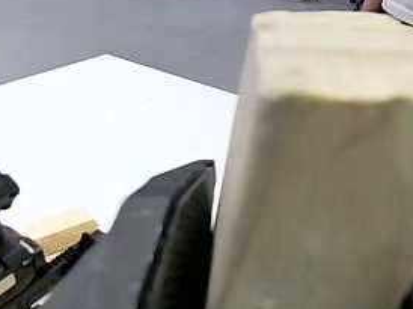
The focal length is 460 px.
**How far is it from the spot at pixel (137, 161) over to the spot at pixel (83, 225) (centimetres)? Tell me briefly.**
I get 10.4 cm.

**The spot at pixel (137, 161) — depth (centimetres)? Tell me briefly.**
Close to 49.7 cm.

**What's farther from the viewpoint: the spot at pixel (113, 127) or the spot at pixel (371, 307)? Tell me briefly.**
The spot at pixel (113, 127) sits farther back.

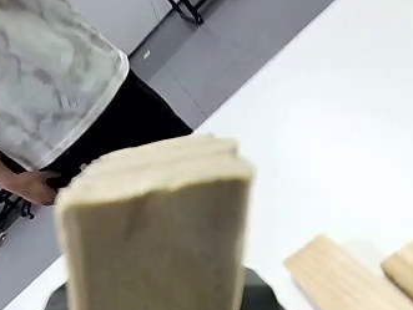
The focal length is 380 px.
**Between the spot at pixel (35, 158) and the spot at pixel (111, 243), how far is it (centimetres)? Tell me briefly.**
Straight line: 82.9 cm.

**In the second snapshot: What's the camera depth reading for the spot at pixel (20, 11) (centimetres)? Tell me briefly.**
Its depth is about 72.3 cm.

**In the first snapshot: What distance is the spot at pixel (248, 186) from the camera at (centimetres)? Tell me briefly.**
Estimated at 5.4 cm.

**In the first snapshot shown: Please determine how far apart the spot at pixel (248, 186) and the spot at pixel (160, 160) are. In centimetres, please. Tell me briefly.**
~44.2 cm

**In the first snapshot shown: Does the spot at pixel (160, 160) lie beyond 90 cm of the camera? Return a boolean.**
False

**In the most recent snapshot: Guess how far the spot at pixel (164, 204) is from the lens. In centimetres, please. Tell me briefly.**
5.1 cm, roughly.

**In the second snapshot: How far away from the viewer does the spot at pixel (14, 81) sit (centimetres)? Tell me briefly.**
I'd say 73.9 cm.

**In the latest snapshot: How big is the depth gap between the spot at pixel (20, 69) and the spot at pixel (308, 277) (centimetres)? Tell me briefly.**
About 49.5 cm.

